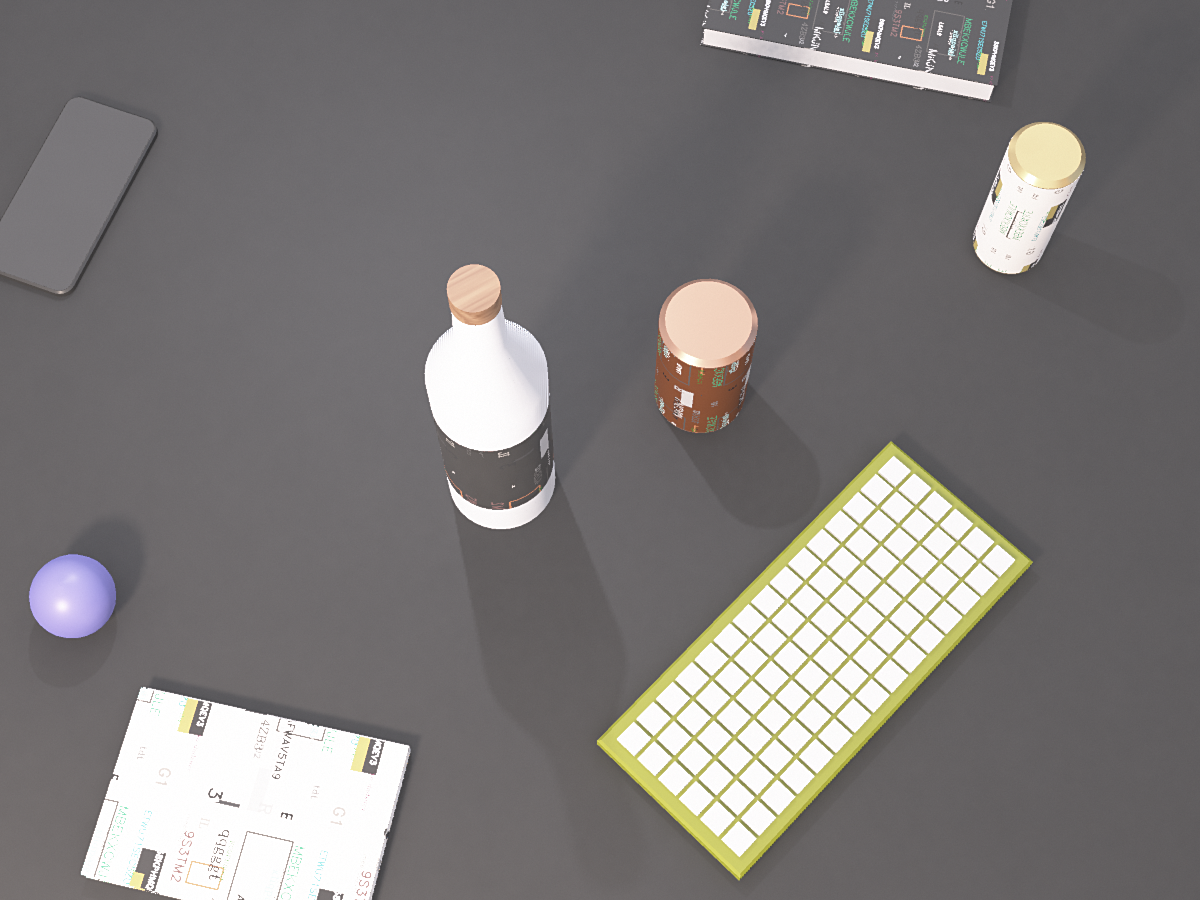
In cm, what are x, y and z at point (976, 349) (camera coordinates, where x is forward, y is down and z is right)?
(131.4, -7.4, 27.7)

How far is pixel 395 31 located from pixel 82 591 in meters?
0.516

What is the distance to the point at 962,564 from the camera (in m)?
1.235

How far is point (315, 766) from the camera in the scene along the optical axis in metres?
1.188

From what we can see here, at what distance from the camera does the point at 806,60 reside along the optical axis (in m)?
1.400

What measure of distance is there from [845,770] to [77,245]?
0.681 metres

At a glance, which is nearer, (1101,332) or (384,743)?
(384,743)

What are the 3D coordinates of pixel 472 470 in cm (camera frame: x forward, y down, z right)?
(116.2, 1.3, -8.3)

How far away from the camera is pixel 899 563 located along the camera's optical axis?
48.77 inches

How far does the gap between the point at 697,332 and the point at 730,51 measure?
1.078 feet

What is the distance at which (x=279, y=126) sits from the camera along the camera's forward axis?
54.55 inches

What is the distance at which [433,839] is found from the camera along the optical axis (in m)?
1.184

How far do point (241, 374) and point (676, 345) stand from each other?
0.338m

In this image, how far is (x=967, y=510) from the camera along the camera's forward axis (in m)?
1.253

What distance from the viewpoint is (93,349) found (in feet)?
4.317

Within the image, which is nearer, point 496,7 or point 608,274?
point 608,274

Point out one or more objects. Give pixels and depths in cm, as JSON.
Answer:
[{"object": "keyboard", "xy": [813, 658], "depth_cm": 121.3}, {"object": "can", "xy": [704, 354], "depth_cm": 117.9}]

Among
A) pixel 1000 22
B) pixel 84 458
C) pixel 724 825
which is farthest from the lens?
pixel 1000 22
